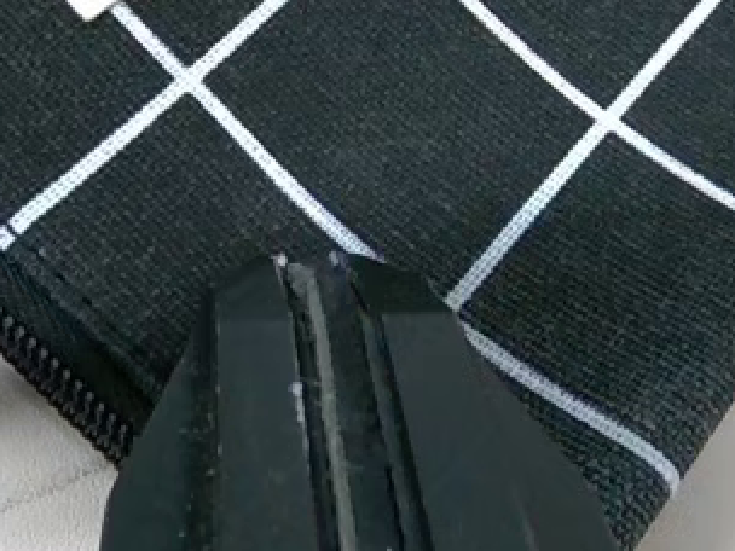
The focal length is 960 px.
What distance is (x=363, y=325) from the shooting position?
0.082 m

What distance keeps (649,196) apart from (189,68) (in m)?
0.055

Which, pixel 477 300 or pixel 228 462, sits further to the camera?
pixel 477 300

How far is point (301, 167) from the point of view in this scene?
0.105 metres

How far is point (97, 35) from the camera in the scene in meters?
0.103

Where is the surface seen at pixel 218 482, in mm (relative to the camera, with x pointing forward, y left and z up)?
(63, 10, -13)

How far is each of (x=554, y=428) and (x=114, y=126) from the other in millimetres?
55

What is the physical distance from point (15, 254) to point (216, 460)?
0.128 ft

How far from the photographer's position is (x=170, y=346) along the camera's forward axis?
9.3 centimetres

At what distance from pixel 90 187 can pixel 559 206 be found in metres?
0.053

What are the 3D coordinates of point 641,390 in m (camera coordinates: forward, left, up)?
(0.105, -0.028, -0.012)

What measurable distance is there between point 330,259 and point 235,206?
0.048ft

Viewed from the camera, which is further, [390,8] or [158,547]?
[390,8]

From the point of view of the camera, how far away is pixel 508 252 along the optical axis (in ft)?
0.356

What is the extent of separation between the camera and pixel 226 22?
0.109 meters

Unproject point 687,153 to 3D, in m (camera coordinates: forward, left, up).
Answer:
(0.120, -0.038, 0.015)

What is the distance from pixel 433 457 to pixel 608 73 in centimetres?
7.1

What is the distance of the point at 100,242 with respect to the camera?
0.094 metres

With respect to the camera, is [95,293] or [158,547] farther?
[95,293]

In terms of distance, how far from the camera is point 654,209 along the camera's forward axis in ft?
0.380

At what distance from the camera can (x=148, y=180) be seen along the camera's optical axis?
0.324 feet
